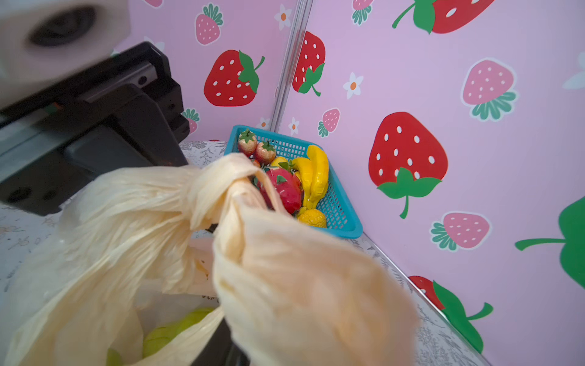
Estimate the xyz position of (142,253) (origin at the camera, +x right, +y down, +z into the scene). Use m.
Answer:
(-0.063, 0.030, 0.089)

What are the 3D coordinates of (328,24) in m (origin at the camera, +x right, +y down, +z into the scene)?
(0.118, -0.428, 0.609)

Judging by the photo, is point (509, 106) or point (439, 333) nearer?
point (509, 106)

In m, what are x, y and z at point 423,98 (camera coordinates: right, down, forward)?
(0.282, -0.156, 0.429)

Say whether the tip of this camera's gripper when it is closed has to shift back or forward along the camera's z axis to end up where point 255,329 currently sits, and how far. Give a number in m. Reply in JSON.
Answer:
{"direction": "back", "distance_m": 0.042}

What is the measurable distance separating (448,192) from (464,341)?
251 millimetres

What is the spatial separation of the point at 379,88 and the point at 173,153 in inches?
20.40

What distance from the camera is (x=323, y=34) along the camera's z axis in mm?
627

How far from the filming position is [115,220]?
0.280ft

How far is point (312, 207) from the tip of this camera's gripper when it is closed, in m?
0.378

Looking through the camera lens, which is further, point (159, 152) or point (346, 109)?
point (346, 109)

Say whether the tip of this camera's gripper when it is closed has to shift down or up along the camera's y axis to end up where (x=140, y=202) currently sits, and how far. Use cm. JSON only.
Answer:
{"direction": "up", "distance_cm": 4.1}

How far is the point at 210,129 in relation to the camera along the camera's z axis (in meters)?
0.721

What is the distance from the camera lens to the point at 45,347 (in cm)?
7.7

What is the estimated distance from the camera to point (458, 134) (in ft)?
1.268

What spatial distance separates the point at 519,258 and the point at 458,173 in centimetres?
15.1

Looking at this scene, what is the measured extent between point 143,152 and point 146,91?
0.048 metres

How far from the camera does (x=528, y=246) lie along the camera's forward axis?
12.72 inches

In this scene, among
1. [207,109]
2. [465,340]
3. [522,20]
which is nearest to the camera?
[522,20]

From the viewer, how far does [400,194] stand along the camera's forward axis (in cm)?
47.5

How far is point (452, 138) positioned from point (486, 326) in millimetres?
325

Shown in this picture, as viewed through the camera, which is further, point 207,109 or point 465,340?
point 207,109

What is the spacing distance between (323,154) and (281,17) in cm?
46.8

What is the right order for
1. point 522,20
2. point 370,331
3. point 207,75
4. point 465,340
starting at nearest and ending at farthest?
point 370,331
point 522,20
point 465,340
point 207,75

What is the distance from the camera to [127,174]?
3.56 inches

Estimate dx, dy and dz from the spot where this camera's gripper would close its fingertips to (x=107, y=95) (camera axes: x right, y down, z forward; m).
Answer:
(-0.090, -0.089, 0.009)

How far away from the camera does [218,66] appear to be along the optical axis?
0.628 meters
